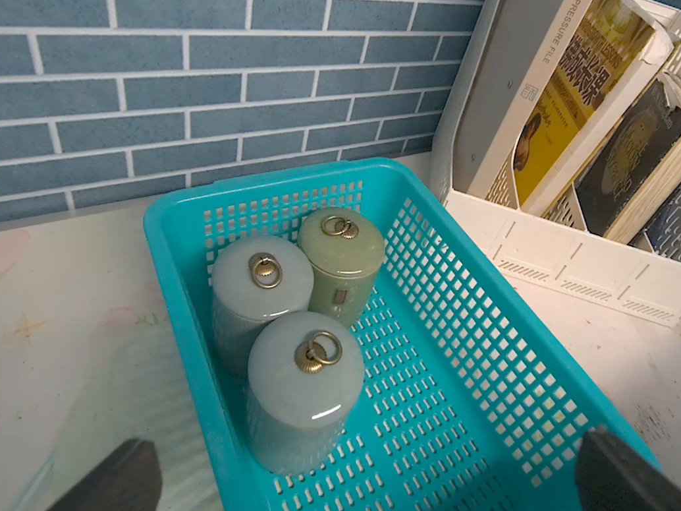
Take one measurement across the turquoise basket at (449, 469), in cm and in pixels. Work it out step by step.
Actual size ≈ 26.0 cm
Edge pixels: (201, 425), (545, 327)
Apparent size = √((545 − 201)² + (425 − 327)²) = 358 px
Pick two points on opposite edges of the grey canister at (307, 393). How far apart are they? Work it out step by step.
Actual size ≈ 7.2 cm
Edge pixels: (249, 391), (359, 395)
Apparent size = √((359 − 249)² + (395 − 391)²) = 110 px
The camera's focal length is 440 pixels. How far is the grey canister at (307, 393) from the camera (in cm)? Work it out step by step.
Distance from the camera = focal length × actual size / apparent size = 440 × 7.2 / 110 = 28.8 cm
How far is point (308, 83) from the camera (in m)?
0.545
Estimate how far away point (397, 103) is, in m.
0.641
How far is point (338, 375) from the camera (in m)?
0.300
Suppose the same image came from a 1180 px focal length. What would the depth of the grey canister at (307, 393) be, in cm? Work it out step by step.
Distance from the camera = focal length × actual size / apparent size = 1180 × 7.2 / 110 = 77.2 cm
